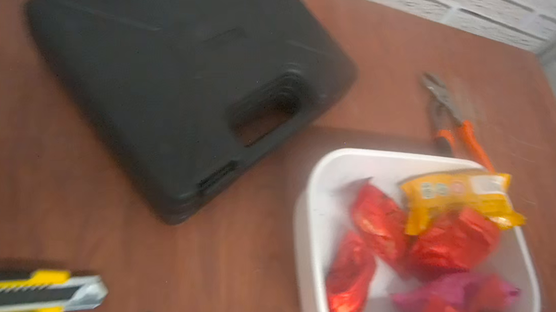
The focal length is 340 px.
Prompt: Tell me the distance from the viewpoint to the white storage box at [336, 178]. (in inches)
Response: 13.2 in.

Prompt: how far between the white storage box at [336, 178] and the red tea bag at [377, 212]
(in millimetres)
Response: 54 mm.

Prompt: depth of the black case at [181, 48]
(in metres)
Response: 0.284 m.

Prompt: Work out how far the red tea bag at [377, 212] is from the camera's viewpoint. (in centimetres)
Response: 34.4 cm.

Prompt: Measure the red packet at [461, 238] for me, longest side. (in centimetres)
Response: 8.5 cm.

